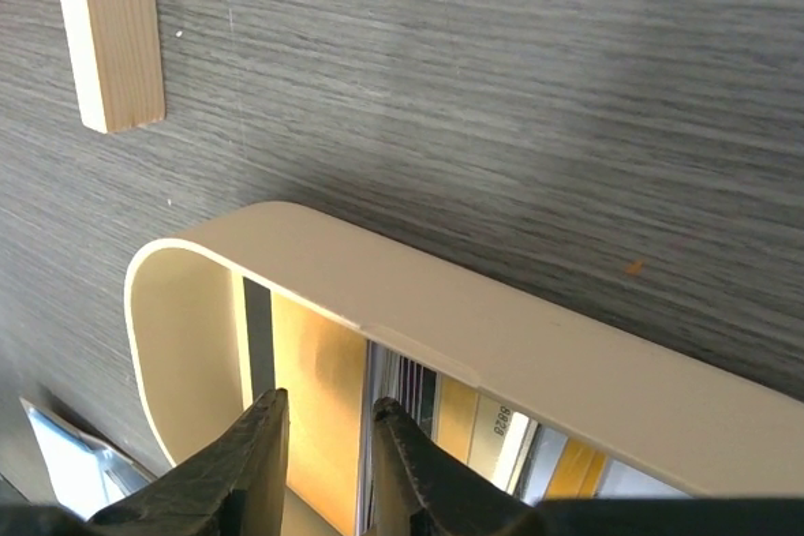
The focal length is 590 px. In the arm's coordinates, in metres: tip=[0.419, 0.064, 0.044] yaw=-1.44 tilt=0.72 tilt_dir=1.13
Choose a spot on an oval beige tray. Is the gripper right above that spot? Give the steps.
Oval beige tray: pixel (681, 419)
Where the gripper would land: (353, 385)
Error right in the image ≈ 0.074 m
Error up in the image ≈ 0.027 m, after correcting for the viewing angle (in raw pixels, the point is below the landing spot)
Image right, in the arm's axes = (cos(yaw), sin(yaw)) = (cos(-1.44), sin(-1.44)) = (0.130, -0.991)
Image up, in the arm's axes = (-sin(yaw), cos(yaw)) = (0.991, 0.130)
Move = error right × image right + error up × image up = 0.074 × (0.130, -0.991) + 0.027 × (0.991, 0.130) = (0.036, -0.070) m
Goal = tip + move = (0.419, 0.064) + (0.036, -0.070) = (0.455, -0.006) m
Distance to move = √(0.036² + (-0.070)²) = 0.079 m
Lined up (within 0.02 m)? 0.079 ≥ 0.02, so no
